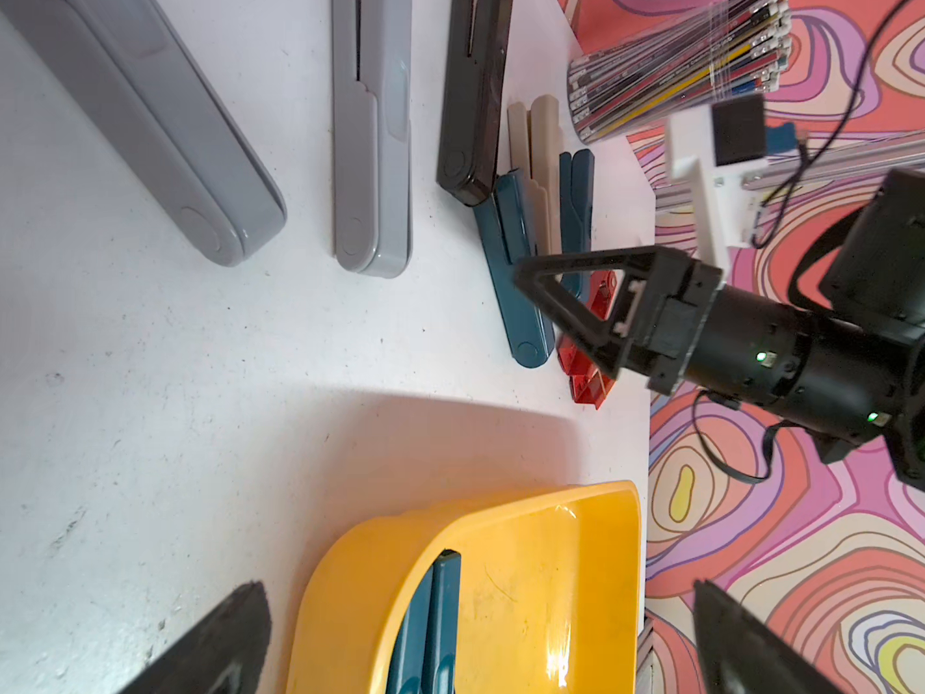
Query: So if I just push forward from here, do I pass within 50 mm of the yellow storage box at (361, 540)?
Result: no
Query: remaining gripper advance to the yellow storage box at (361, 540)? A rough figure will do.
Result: 8 cm
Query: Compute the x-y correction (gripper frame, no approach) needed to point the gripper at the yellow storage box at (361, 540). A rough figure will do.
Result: left 5 cm and down 7 cm
